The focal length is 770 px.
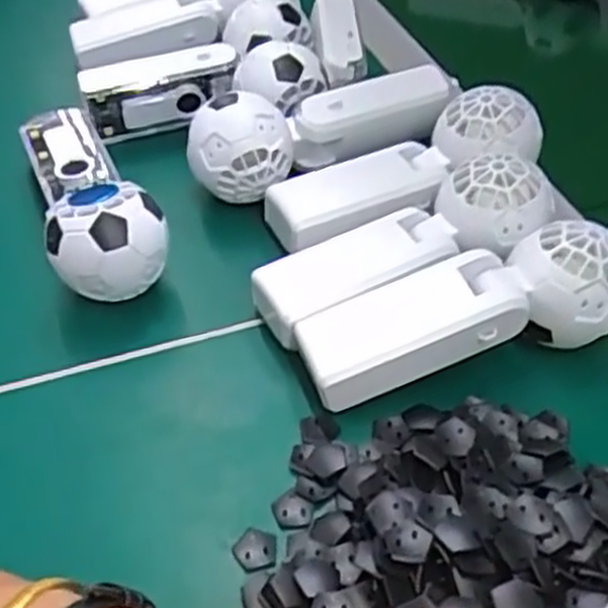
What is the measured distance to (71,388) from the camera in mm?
388

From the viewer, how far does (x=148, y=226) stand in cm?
40.0

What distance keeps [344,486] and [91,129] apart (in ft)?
1.02

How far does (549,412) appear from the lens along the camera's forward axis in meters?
0.38

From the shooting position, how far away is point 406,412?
377 millimetres

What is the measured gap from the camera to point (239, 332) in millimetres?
416

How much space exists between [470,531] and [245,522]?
0.323 feet

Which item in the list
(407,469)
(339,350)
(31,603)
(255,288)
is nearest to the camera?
(31,603)

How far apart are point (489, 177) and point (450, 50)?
1.351 feet

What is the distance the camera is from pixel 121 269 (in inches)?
15.39

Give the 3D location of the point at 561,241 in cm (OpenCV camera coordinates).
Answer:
(12.5, -3.0, 38.0)

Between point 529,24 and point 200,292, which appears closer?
point 200,292

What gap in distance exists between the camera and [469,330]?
363 millimetres

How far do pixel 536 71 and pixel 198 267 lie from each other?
42.6 centimetres

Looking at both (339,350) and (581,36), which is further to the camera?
(581,36)

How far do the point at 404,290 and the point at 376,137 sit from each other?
14.8cm

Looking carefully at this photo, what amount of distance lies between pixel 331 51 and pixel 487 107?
132mm

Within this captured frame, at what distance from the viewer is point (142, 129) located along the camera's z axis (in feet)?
1.76

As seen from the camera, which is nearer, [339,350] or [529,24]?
[339,350]

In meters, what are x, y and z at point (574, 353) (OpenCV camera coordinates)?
(0.137, 0.026, 0.393)

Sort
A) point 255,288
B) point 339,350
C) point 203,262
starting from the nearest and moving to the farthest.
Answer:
point 339,350
point 255,288
point 203,262

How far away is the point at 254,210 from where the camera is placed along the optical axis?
487 mm

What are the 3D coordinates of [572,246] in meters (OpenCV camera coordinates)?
(0.129, -0.027, 0.377)
